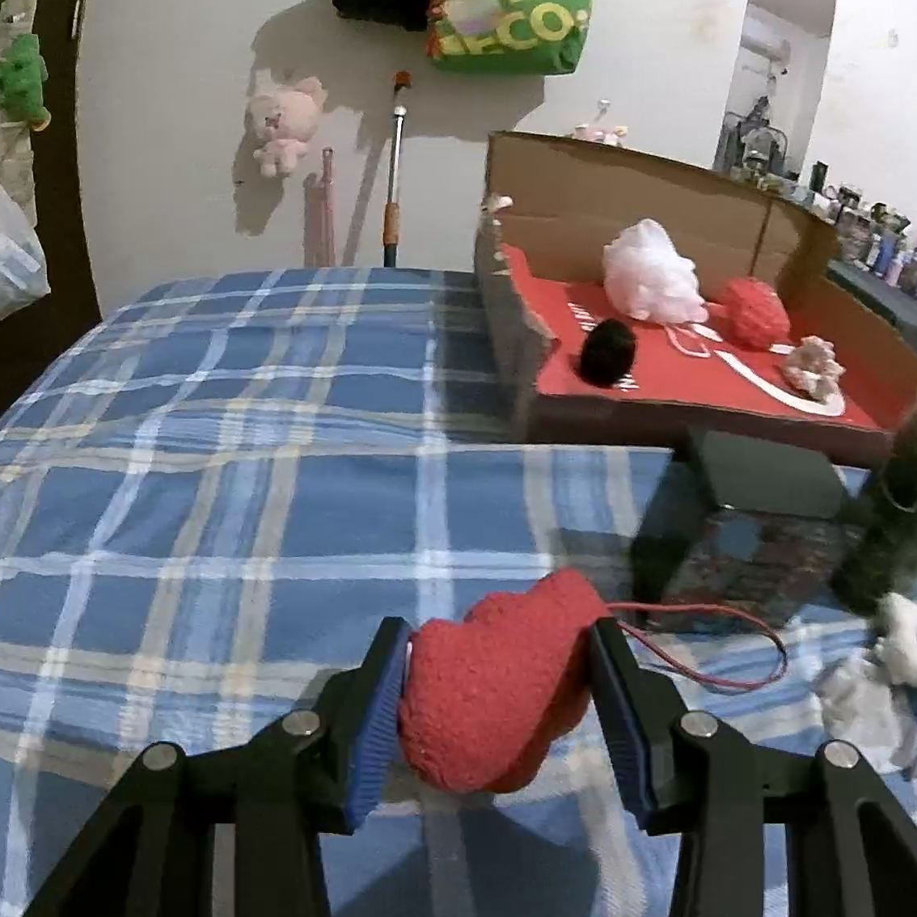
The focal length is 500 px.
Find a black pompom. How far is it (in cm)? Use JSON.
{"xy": [609, 354], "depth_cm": 27.6}
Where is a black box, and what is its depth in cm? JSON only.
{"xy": [757, 526], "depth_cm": 13.8}
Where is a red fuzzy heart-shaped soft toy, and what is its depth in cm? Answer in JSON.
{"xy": [498, 692], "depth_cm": 10.3}
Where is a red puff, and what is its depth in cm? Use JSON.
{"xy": [757, 312], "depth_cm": 36.7}
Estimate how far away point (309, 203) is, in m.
1.015
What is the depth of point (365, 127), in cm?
89.6
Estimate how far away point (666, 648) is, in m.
0.167
